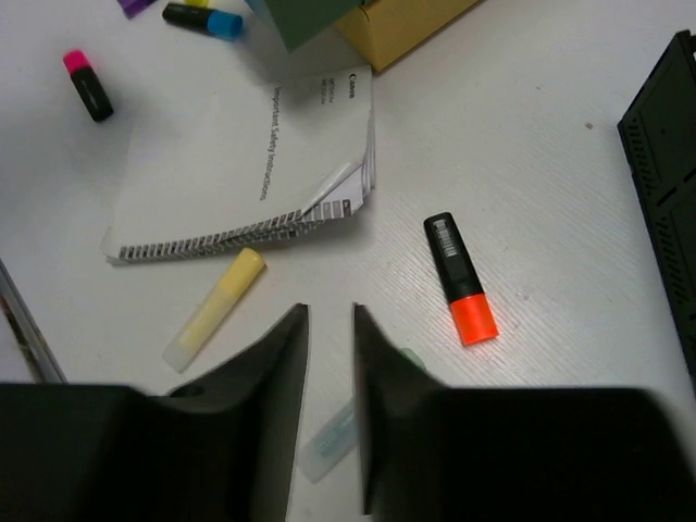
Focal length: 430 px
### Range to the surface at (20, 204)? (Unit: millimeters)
459

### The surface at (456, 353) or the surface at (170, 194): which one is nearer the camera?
surface at (456, 353)

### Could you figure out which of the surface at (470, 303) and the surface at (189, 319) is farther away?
surface at (189, 319)

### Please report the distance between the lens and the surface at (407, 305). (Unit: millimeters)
338

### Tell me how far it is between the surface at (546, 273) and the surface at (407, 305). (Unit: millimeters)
108

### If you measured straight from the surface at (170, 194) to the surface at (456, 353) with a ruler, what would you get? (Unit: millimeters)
300

